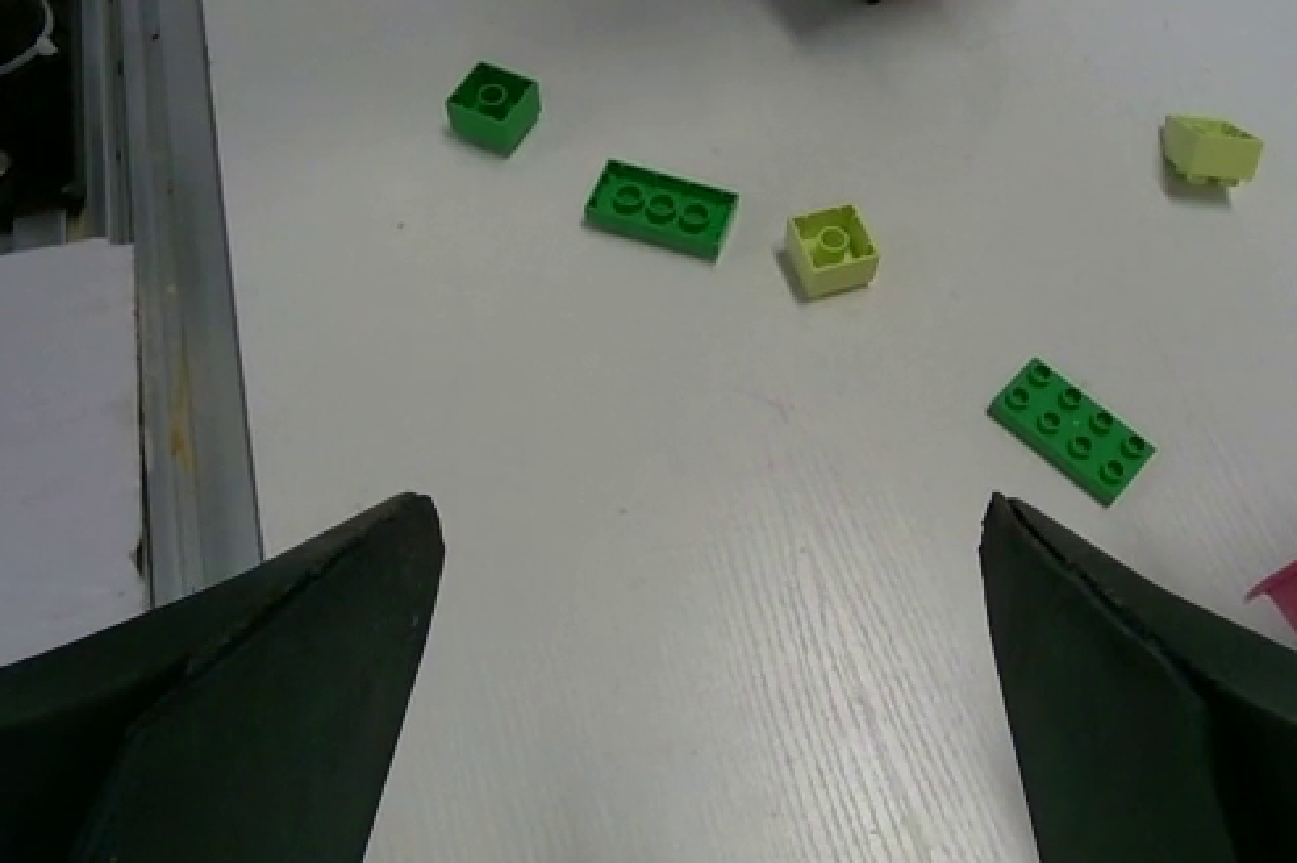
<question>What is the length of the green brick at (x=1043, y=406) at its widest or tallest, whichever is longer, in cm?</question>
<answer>It measures roughly 6.3 cm.</answer>
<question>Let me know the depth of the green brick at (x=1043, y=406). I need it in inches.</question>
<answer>Estimated at 17.1 in.</answer>
